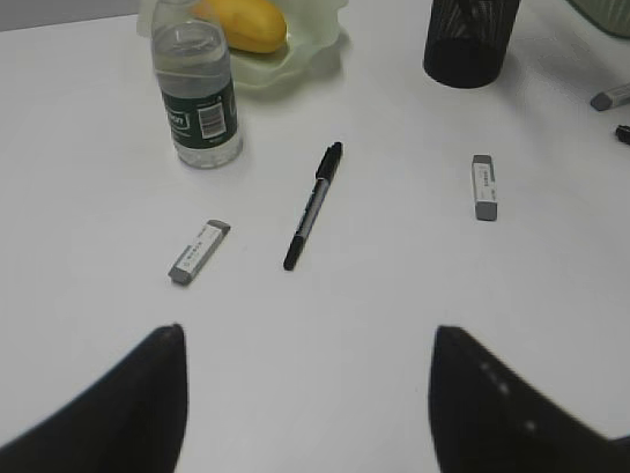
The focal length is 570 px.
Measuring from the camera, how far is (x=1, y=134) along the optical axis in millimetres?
525

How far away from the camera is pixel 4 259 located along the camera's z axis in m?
0.434

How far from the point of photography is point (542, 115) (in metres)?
0.533

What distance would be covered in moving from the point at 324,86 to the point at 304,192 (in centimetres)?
14.8

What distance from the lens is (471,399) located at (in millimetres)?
97

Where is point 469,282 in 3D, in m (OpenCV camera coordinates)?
(0.111, 0.033, 0.416)

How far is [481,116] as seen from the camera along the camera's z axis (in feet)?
1.751

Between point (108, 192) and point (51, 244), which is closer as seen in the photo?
point (51, 244)

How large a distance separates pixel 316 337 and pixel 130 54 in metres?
0.397

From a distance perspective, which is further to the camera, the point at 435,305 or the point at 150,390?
the point at 435,305

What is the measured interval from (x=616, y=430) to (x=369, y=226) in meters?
0.208

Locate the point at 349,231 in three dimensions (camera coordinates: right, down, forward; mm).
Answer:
(27, -4, 448)

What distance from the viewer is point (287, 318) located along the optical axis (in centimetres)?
39.8

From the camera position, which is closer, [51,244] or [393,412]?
[393,412]

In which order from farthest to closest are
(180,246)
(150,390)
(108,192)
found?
(108,192), (180,246), (150,390)

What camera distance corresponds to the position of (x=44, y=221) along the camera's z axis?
45.8 centimetres

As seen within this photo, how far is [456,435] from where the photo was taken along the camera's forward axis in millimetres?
104

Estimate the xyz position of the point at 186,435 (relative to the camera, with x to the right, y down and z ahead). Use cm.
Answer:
(-7.8, 12.0, 34.8)

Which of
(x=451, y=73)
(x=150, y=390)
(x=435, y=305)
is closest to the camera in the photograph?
(x=150, y=390)

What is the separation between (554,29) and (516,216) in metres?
0.286

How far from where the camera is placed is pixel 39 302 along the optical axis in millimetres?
409

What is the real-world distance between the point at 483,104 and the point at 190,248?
0.310 m

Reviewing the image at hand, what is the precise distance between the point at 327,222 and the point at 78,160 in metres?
0.235
